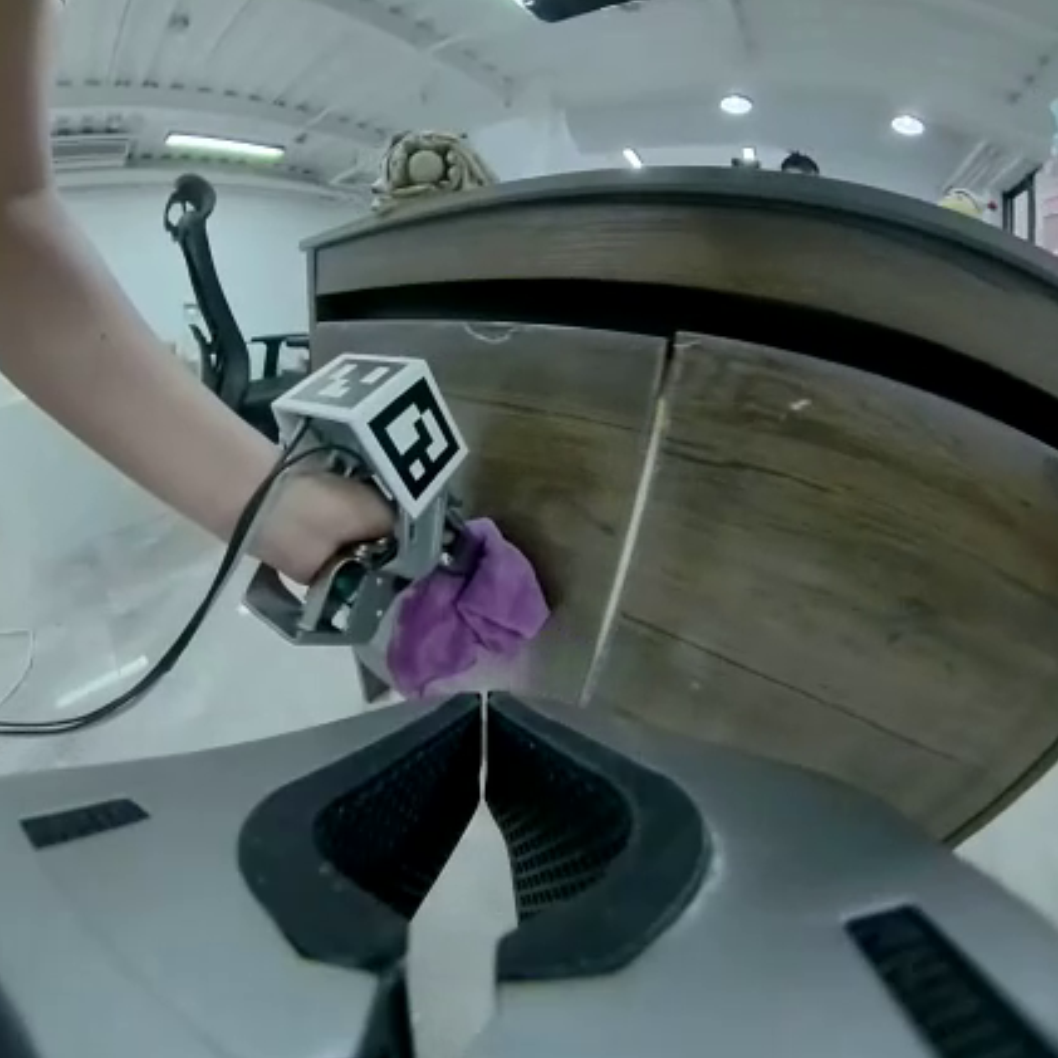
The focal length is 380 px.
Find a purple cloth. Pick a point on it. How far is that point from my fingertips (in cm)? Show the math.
Where the fingertips would meet: at (458, 683), depth ~ 10.7 cm
Purple cloth: at (456, 619), depth ~ 29.9 cm
Forward = object depth - fingertip depth = 29.9 - 10.7 = 19.2 cm
Right of the fingertips ~ -1.4 cm
Down from the fingertips ~ 3.9 cm
Total distance = sqrt(forward**2 + right**2 + down**2) = sqrt(19.2**2 + (-1.4)**2 + 3.9**2) = 19.6 cm
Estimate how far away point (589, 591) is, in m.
0.282
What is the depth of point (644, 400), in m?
0.212
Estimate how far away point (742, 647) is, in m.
0.216
